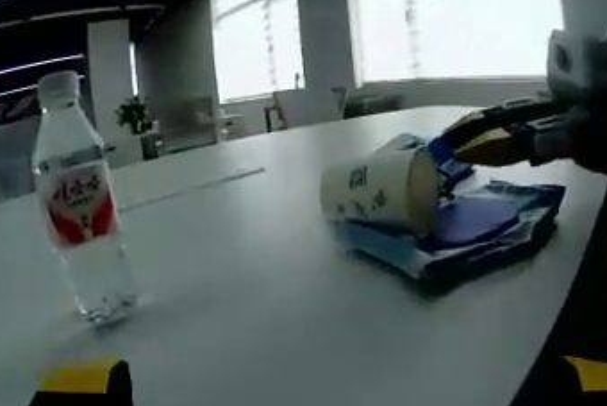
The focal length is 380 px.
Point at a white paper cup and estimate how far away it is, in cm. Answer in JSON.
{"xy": [388, 186], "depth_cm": 27.7}
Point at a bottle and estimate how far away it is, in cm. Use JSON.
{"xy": [70, 169], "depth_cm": 19.2}
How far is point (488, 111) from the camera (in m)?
0.338
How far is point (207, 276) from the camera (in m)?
0.295
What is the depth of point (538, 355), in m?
0.170
